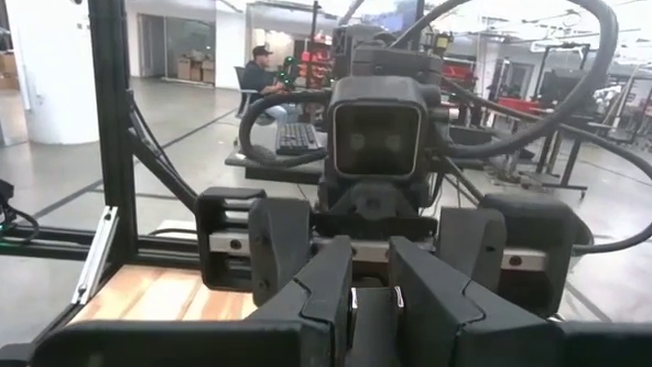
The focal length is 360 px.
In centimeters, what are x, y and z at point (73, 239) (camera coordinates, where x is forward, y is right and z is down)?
(65.5, -45.6, 10.1)

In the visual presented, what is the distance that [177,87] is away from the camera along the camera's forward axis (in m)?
5.546

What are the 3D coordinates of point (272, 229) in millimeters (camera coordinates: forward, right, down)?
(164, -24, 21)

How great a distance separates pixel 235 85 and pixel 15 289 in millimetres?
5082

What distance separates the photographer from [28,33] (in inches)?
141.82

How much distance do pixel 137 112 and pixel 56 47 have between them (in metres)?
4.180

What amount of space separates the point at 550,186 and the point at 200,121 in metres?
4.586

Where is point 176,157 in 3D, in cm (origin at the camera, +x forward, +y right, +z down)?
(381.3, -156.6, -27.8)

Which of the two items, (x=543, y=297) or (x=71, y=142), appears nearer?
(x=543, y=297)

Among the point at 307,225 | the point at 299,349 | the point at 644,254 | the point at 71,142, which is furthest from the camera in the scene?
the point at 71,142

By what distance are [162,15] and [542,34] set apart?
5.239 m

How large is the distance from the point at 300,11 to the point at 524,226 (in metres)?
5.198

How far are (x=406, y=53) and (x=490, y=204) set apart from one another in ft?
0.385

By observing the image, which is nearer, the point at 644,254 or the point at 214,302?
the point at 214,302

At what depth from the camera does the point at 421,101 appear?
6.89 inches

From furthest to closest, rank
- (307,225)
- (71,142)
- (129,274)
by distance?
1. (71,142)
2. (129,274)
3. (307,225)

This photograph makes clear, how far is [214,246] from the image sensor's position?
0.192 m

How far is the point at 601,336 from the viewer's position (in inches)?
1.36

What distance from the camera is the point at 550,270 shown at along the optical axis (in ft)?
0.563

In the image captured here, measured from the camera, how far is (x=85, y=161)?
3.812 m

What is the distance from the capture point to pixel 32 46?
3.646 m

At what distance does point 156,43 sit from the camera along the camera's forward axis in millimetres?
5353

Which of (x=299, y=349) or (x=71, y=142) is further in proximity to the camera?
(x=71, y=142)
